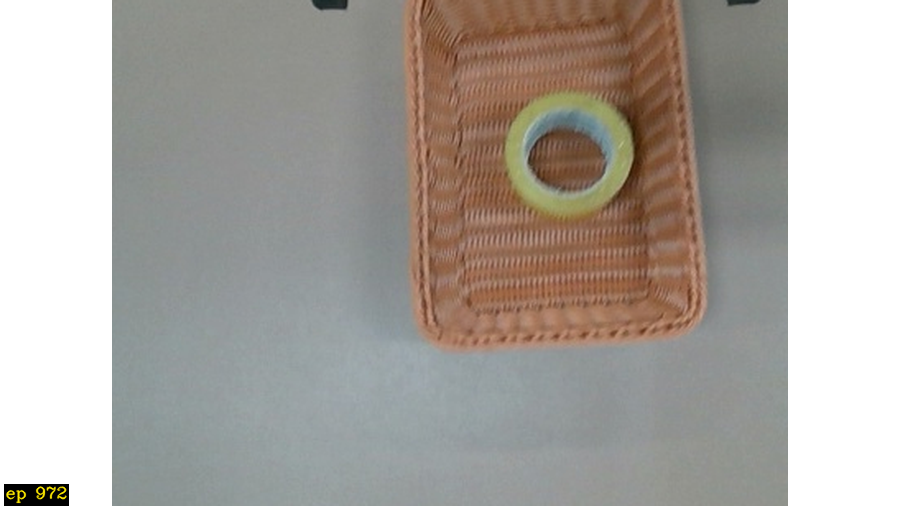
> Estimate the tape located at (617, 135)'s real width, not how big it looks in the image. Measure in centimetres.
About 11.6 cm
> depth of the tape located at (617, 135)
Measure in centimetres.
About 57.4 cm
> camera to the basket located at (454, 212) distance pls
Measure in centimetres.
About 58.9 cm
